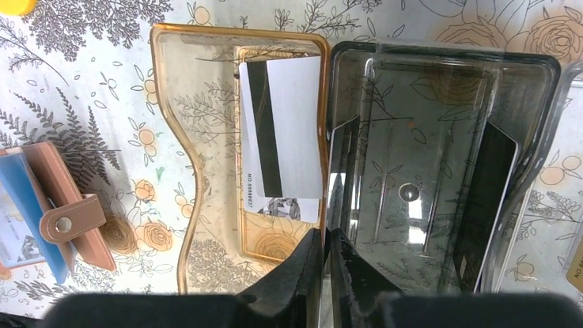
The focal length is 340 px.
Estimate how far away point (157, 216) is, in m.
0.27
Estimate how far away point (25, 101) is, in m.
0.26
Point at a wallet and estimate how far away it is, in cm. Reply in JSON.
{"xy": [73, 217], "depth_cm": 21.6}
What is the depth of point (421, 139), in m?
0.20
